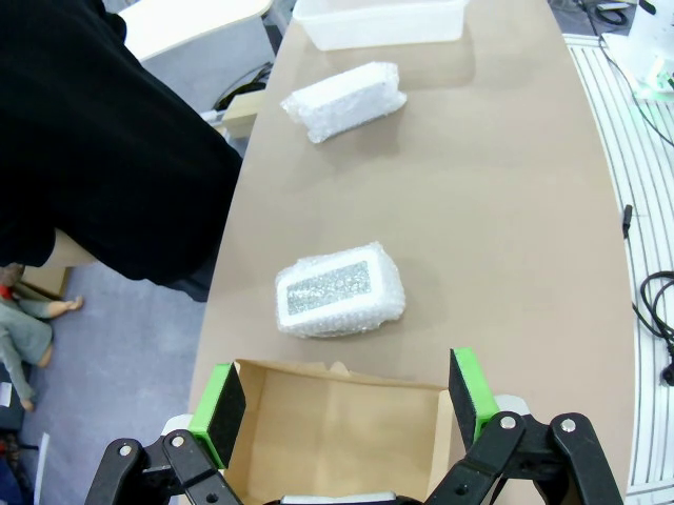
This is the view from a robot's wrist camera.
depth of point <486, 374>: 41.7 cm
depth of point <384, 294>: 41.3 cm
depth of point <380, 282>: 41.8 cm
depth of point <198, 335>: 166.1 cm
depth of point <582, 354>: 38.9 cm
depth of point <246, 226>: 58.8 cm
